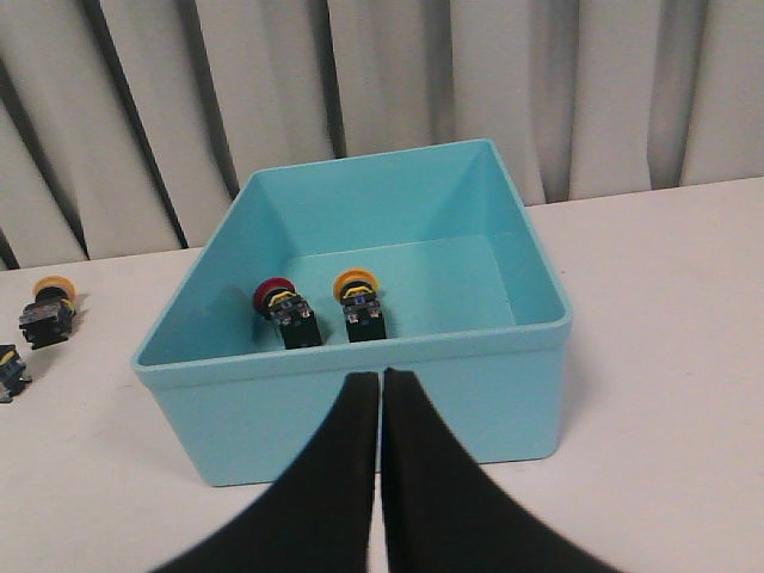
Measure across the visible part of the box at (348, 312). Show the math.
Physical size ≈ 23.9 cm
Edges: (152, 329), (563, 294)
Size in pixels = √((563 - 152)² + (329 - 294)²) = 412 px
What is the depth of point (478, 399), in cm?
32.7
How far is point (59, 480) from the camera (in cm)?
40.7
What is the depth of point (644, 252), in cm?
55.8
